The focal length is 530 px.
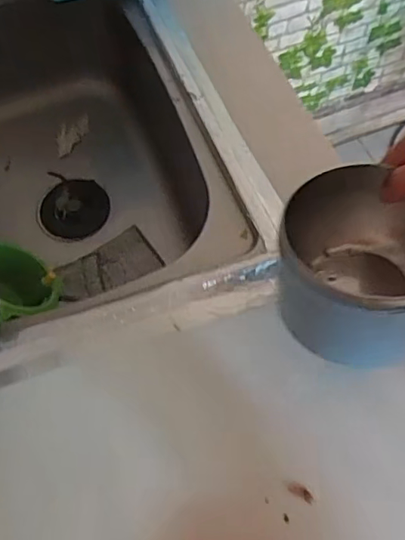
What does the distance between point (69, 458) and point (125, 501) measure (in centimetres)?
6.0

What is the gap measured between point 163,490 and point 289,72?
1.13m

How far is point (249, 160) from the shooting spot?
0.60 m

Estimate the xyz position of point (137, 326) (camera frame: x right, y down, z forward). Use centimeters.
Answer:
(-6.2, 5.4, 50.3)

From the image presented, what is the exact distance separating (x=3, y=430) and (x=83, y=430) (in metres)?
0.07

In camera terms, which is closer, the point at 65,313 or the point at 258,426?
the point at 258,426

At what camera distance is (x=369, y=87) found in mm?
1498

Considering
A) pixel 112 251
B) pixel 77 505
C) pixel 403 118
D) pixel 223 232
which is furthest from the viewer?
pixel 403 118

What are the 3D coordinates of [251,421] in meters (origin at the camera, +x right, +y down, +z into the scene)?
(0.042, 0.130, 0.461)

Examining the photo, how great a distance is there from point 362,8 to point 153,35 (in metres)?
0.75

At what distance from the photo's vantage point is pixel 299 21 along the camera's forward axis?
1185mm

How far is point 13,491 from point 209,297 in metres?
0.24

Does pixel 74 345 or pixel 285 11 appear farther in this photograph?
pixel 285 11

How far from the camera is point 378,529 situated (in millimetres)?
433

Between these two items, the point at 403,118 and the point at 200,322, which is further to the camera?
the point at 403,118

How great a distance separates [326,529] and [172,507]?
0.12 m

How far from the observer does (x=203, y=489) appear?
0.44 m

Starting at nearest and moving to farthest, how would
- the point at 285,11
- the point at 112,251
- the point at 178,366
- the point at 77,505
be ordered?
the point at 77,505 → the point at 178,366 → the point at 112,251 → the point at 285,11

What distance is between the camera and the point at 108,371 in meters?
0.48

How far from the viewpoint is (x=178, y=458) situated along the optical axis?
0.45m

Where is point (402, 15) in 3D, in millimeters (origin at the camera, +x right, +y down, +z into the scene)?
(467, -600, 1308)

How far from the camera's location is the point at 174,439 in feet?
1.49

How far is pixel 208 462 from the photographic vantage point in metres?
0.45
